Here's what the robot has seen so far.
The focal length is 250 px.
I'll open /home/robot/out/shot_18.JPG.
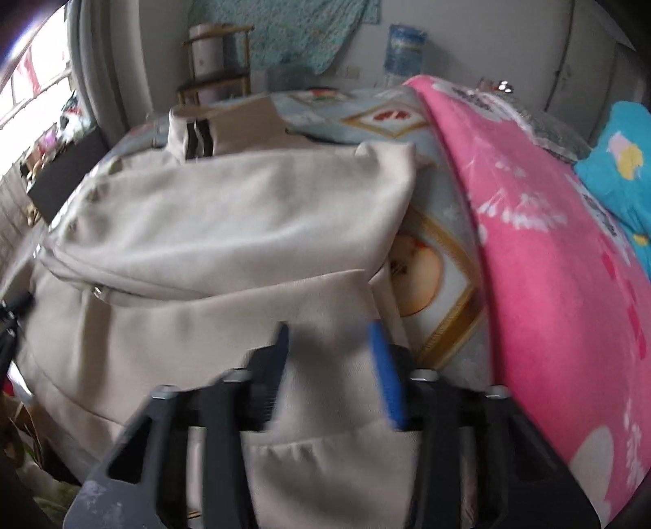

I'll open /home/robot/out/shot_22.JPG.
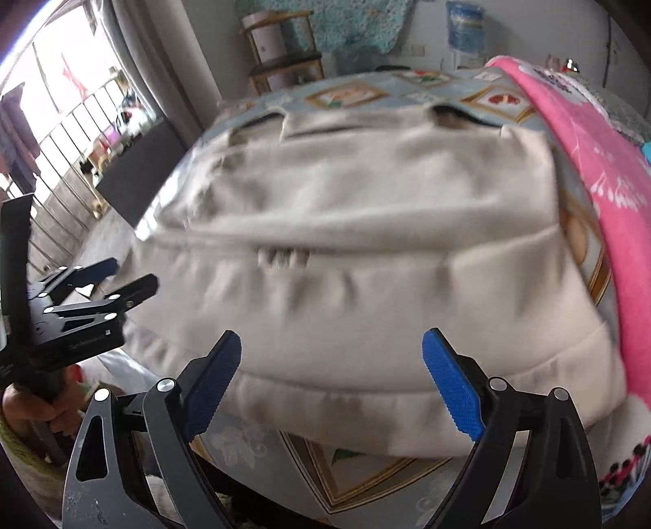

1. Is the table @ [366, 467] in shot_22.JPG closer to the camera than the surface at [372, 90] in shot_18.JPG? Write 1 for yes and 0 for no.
1
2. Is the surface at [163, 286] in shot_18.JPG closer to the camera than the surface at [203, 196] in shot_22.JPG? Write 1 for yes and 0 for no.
1
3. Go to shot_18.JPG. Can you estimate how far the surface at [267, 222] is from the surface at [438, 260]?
136 millimetres
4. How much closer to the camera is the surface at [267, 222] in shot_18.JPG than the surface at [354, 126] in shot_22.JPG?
64 millimetres
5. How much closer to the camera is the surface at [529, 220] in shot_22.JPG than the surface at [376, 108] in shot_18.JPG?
232 millimetres
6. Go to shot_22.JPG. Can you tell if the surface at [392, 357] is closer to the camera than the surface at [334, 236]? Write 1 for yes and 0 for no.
1
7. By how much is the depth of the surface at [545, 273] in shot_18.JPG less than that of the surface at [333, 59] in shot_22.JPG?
1147 millimetres
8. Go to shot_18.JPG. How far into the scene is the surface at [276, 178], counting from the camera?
212 millimetres
